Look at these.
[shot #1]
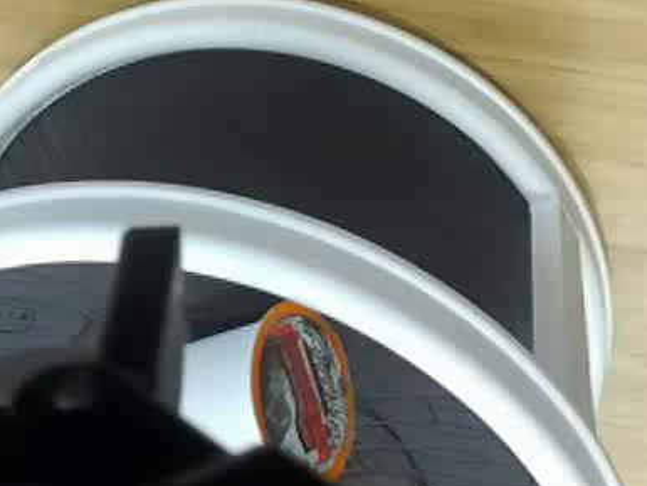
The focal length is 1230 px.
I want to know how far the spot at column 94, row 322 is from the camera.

365 mm

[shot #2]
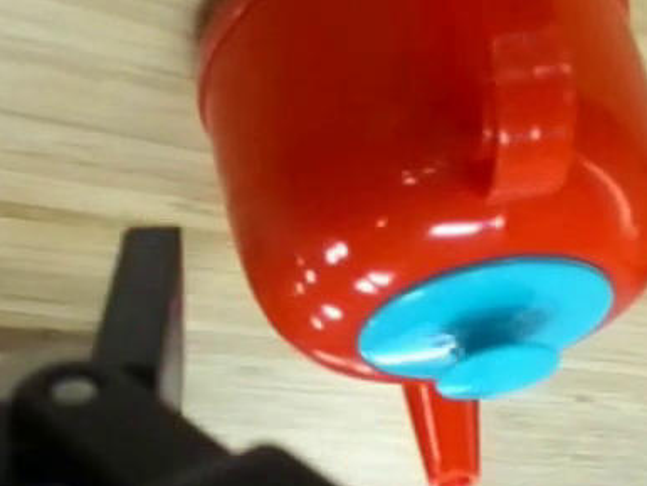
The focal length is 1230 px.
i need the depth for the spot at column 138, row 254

147 mm

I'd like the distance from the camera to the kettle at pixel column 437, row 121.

246 mm

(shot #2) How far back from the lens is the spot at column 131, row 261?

145 mm

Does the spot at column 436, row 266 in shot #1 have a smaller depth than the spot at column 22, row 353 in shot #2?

No

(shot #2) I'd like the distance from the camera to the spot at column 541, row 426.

603 mm

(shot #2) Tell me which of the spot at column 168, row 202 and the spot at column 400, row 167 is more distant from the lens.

The spot at column 168, row 202

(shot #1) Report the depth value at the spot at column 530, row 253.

488 mm

